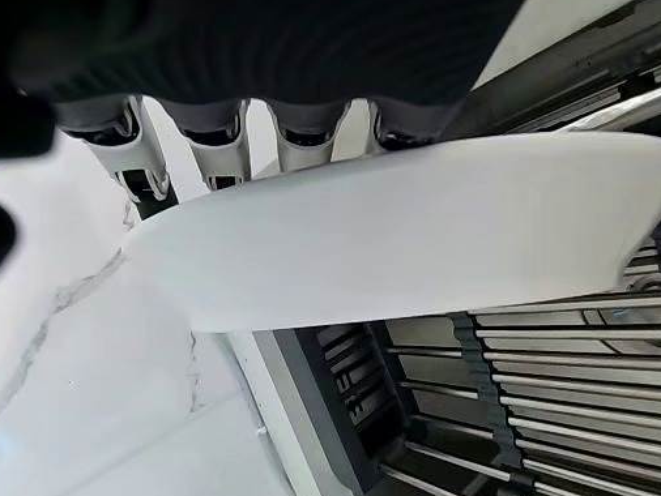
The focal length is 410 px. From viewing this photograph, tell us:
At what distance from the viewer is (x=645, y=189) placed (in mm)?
105

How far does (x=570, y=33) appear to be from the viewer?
0.553 ft

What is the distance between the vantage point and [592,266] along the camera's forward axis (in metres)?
0.109

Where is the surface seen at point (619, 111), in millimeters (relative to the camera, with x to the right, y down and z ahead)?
(111, -52, 171)

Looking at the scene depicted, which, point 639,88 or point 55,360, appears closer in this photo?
point 639,88

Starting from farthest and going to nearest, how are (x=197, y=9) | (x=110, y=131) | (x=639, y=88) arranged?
(x=639, y=88)
(x=110, y=131)
(x=197, y=9)

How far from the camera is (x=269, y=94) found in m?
0.063

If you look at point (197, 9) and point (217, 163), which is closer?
point (197, 9)

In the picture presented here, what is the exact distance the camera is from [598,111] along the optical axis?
17.8 centimetres

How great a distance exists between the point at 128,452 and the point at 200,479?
93 mm

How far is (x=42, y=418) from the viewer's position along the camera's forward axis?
15.20 inches

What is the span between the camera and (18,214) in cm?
37.7

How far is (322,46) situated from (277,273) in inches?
2.36

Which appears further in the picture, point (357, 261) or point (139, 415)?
point (139, 415)

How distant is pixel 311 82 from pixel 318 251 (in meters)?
0.045

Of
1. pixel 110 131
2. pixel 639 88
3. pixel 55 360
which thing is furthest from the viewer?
pixel 55 360

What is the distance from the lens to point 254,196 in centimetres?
9.4

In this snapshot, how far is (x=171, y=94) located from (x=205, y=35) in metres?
0.014

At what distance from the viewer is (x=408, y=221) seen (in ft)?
0.306

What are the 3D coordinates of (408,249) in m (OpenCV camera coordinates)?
(0.018, 0.001, 0.097)

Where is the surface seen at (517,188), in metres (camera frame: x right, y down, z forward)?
(0.039, -0.012, 0.092)

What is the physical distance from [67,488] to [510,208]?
1.664 ft
